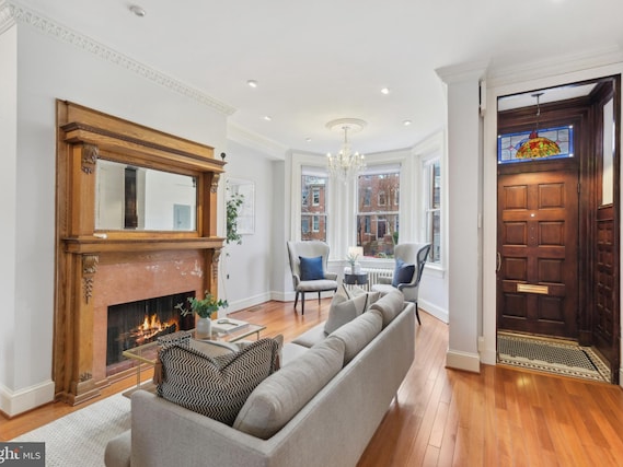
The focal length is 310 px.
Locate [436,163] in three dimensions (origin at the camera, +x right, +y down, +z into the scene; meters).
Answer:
(2.12, -1.19, 5.27)

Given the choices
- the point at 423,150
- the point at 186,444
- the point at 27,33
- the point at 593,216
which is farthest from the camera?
the point at 423,150

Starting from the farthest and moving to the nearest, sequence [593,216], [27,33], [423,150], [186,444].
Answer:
[423,150]
[593,216]
[27,33]
[186,444]

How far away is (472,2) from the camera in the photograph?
212 cm

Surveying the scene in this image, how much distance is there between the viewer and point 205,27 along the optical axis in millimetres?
2481

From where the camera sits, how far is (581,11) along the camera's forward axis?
2173 millimetres

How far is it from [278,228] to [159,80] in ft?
10.6

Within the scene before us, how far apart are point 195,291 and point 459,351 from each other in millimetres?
2841

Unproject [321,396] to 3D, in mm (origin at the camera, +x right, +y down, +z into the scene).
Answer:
(42, 664, 1280)

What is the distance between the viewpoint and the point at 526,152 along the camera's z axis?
10.6 feet

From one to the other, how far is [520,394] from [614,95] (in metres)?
2.70

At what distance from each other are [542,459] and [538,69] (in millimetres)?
3137

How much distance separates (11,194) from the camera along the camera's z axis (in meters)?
2.32

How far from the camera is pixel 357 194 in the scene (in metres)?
6.32

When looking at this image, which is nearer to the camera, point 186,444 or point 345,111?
point 186,444

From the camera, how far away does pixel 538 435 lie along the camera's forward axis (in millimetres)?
2016

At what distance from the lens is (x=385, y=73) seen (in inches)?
122

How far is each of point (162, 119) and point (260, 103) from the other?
1154 mm

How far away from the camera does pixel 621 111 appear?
103 inches

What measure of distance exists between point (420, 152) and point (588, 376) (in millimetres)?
3794

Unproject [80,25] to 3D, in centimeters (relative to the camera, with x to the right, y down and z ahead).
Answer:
(-179, -161, 249)

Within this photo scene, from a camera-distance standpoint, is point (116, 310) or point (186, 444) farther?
point (116, 310)

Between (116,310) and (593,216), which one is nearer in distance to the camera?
(116,310)
